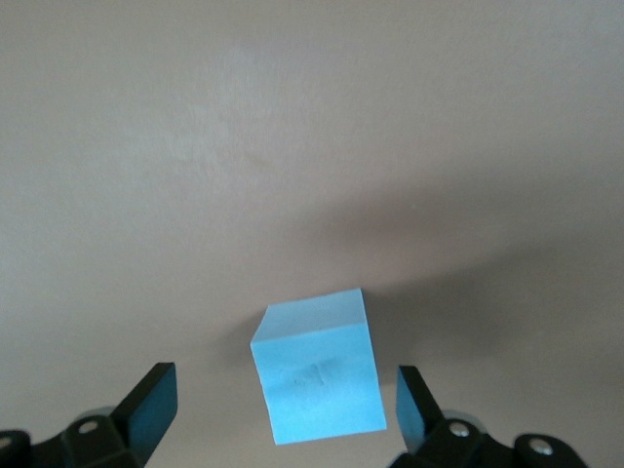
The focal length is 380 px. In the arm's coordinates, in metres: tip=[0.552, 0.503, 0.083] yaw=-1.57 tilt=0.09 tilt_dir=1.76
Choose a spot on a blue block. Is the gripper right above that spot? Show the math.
Blue block: pixel (318, 377)
Where the gripper would land: (294, 355)
Gap right in the image ≈ 0.012 m
Gap up in the image ≈ -0.010 m
Image right, in the arm's axes = (cos(yaw), sin(yaw)) = (cos(-1.57), sin(-1.57)) = (0.001, -1.000)
Image up, in the arm's axes = (-sin(yaw), cos(yaw)) = (1.000, 0.001)
Move = gap right × image right + gap up × image up = 0.012 × (0.001, -1.000) + (-0.010) × (1.000, 0.001) = (-0.010, -0.012) m
Goal = tip + move = (0.552, 0.503) + (-0.010, -0.012) = (0.542, 0.491) m
Length of the move = √((-0.010)² + (-0.012)²) = 0.016 m
Lined up (within 0.02 m)? 0.016 < 0.02, so yes
